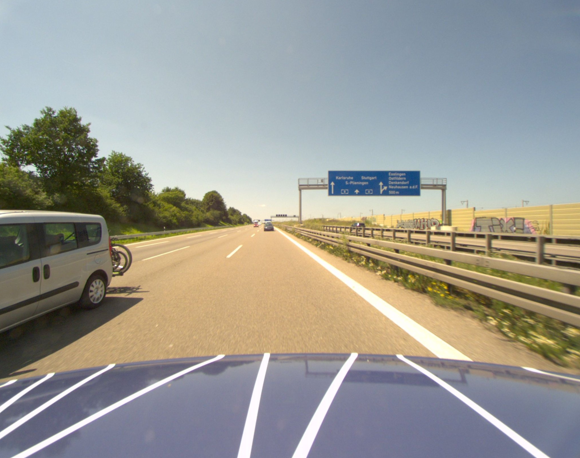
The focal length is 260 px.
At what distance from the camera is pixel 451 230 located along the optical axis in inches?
1432

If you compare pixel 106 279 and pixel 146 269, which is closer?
pixel 106 279

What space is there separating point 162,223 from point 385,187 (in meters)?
36.8

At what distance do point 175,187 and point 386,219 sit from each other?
5962 cm

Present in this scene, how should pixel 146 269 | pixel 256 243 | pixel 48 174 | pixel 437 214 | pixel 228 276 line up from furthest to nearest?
1. pixel 437 214
2. pixel 48 174
3. pixel 256 243
4. pixel 146 269
5. pixel 228 276

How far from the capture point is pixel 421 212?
2004 inches

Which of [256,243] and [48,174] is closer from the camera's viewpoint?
[256,243]

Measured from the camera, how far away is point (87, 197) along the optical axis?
29.4m

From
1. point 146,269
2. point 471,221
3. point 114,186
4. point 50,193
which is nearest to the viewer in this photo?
point 146,269

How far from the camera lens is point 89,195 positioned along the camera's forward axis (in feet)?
92.3

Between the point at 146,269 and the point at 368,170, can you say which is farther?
the point at 368,170

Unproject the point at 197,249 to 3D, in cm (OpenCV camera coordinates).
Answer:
(-621, 133, 1666)

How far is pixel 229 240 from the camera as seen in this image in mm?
23873

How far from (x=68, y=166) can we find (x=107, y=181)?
282 inches

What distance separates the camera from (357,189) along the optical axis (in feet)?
134

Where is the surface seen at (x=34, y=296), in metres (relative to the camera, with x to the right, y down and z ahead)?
(-3.57, 0.95, 3.32)

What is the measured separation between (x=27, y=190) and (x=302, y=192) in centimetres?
3160

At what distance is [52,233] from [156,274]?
5.09 metres

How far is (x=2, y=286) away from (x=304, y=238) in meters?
18.8

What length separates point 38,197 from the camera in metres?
19.5

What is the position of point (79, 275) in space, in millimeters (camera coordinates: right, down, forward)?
(-3636, 797, 4164)

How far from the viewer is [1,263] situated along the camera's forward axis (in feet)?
10.7

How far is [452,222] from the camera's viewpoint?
4261cm
